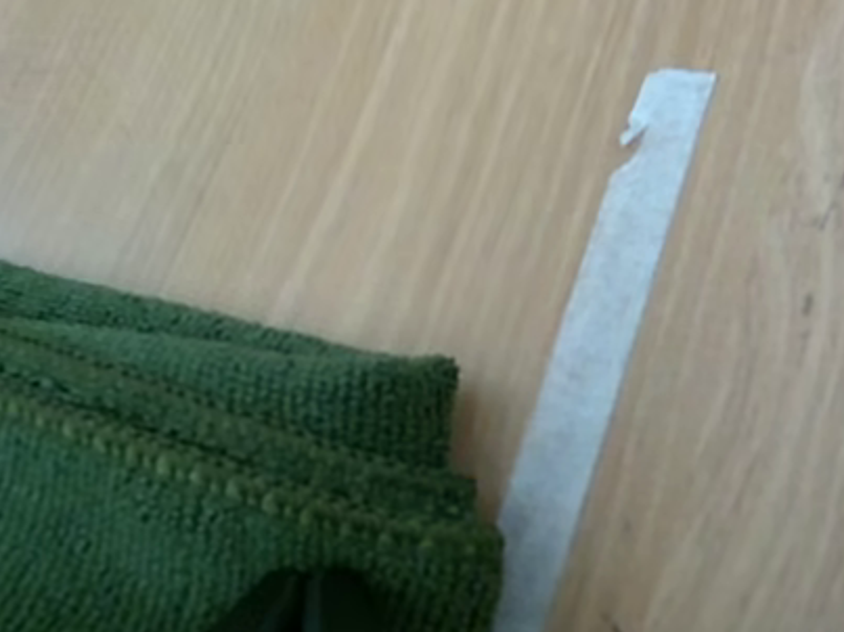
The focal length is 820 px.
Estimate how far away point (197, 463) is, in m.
0.119
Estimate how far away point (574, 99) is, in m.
0.146
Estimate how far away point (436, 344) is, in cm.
14.1
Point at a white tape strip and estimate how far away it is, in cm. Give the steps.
Location: (597, 319)
Endpoints: (539, 394), (611, 416)
Size in the image = √((611 − 539)² + (416 − 394)²) = 75 px
Actual size ≈ 1.2 cm
Distance from the camera = focal length × actual size ÷ size in the image = 820 × 1.2 ÷ 75 = 13.1 cm
